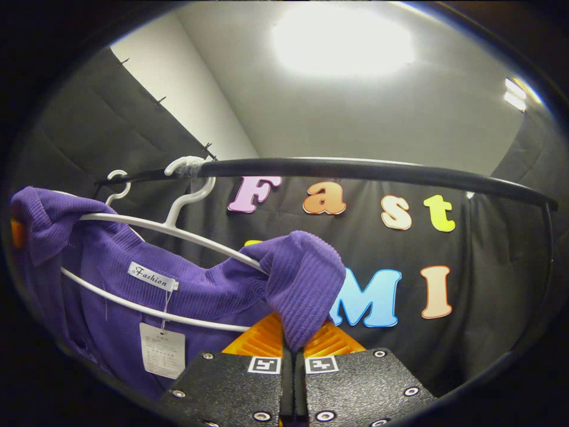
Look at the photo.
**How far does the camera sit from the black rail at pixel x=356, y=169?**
13.2 cm

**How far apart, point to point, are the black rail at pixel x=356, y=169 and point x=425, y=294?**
83.4 cm

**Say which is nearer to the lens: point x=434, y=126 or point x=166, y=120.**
point x=166, y=120

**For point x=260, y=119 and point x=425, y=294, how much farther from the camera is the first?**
156.9 cm

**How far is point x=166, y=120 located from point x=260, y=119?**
146.6 cm

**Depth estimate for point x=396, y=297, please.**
62.0 cm

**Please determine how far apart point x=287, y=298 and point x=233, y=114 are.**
249.2 cm

